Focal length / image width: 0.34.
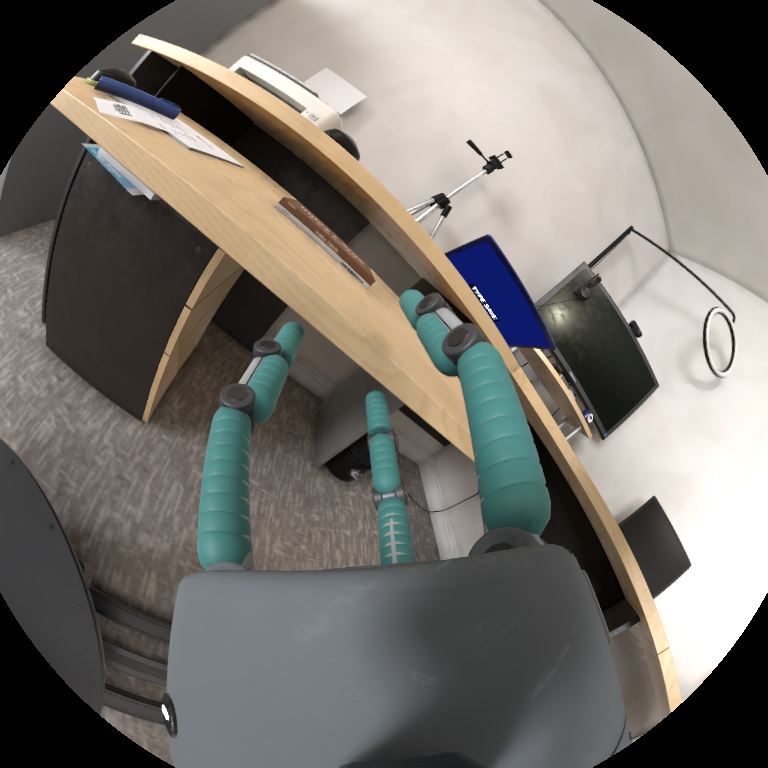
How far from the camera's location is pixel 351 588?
0.02m

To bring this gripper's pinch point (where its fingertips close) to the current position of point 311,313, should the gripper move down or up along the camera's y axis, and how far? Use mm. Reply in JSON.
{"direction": "up", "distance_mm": 22}

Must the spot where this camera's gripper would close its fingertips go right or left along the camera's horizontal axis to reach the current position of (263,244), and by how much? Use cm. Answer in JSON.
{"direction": "left", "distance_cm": 5.0}

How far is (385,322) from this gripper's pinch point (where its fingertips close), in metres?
0.08

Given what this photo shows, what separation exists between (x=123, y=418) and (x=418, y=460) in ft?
5.05

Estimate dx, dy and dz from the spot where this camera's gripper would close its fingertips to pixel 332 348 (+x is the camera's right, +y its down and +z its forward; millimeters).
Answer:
(-212, -138, 972)

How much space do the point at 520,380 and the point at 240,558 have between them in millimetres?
556

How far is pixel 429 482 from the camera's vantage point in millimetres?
1490

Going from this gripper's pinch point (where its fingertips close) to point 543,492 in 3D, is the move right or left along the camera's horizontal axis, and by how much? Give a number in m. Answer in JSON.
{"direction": "right", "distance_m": 0.048}

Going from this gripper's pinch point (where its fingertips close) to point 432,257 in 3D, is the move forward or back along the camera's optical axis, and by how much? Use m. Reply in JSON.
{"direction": "forward", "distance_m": 0.195}

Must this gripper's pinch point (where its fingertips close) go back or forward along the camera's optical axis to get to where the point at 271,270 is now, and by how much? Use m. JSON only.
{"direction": "back", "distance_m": 0.039}

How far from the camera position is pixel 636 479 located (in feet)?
2.22

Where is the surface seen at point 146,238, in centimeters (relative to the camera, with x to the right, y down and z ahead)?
(-38.9, -23.8, 25.7)

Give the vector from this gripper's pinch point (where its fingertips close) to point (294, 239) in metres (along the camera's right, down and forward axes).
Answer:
(-0.055, -0.094, 0.011)

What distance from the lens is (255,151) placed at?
58.6 centimetres

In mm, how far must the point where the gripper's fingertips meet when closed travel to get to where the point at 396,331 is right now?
91

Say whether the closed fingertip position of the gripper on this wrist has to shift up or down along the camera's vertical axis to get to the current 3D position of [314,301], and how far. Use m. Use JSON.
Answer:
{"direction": "up", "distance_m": 0.028}

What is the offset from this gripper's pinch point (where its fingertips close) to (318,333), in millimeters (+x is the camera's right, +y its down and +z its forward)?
(-265, -197, 923)

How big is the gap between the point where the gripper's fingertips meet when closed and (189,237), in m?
0.37

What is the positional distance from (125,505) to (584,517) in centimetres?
144.3
